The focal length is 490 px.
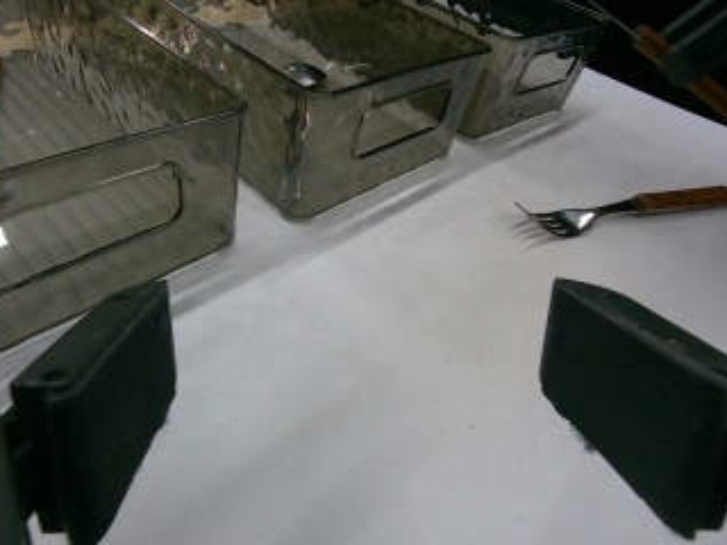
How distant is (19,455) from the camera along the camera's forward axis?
57mm

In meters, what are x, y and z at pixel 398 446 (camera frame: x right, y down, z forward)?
(0.013, 0.067, 0.191)

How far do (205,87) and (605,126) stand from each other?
378mm

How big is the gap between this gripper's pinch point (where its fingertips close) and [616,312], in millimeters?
51

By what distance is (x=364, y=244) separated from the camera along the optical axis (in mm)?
273

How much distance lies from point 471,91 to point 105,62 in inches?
8.81

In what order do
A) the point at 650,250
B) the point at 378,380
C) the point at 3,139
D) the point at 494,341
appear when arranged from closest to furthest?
the point at 378,380 < the point at 494,341 < the point at 3,139 < the point at 650,250

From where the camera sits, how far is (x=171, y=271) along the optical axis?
223 millimetres

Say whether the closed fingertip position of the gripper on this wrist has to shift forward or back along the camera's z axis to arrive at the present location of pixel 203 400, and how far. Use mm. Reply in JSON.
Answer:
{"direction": "forward", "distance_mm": 72}

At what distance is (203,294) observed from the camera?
22.3 cm

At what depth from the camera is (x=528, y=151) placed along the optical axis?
391mm

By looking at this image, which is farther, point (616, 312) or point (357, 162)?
point (357, 162)

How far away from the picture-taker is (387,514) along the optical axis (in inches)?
6.77

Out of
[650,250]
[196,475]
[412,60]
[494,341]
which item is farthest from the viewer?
[412,60]

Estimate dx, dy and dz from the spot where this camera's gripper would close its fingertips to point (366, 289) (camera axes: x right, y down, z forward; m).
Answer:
(0.002, 0.001, 0.134)

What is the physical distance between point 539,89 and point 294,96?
0.25 m

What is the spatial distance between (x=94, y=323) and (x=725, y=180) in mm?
493

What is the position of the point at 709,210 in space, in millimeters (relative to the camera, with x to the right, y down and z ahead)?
(252, -46, 381)

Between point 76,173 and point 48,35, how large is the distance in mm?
230

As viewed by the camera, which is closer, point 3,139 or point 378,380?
point 378,380

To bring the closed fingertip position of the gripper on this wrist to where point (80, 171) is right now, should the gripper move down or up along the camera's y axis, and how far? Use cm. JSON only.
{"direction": "up", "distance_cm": 4.2}

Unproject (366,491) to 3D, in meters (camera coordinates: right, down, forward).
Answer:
(0.001, 0.078, 0.176)

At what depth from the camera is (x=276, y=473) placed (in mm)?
173

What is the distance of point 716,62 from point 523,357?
0.656ft

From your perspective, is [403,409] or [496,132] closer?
[403,409]

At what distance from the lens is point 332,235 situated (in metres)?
0.27

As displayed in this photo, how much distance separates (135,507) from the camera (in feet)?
0.51
